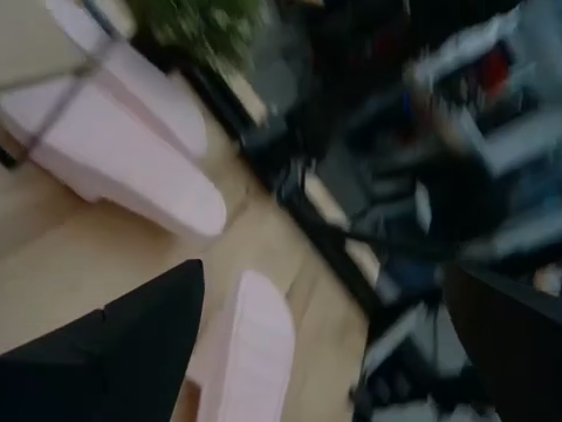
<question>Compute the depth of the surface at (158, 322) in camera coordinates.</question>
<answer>That's 7.8 cm.</answer>
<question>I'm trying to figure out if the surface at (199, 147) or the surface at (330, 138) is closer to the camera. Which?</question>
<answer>The surface at (199, 147) is in front.</answer>
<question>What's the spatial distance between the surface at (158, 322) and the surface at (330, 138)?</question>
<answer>Roughly 56.1 cm.</answer>
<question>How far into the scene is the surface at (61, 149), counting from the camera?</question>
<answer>Roughly 34.0 cm.</answer>
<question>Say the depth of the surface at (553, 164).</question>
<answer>397.5 cm or so.</answer>
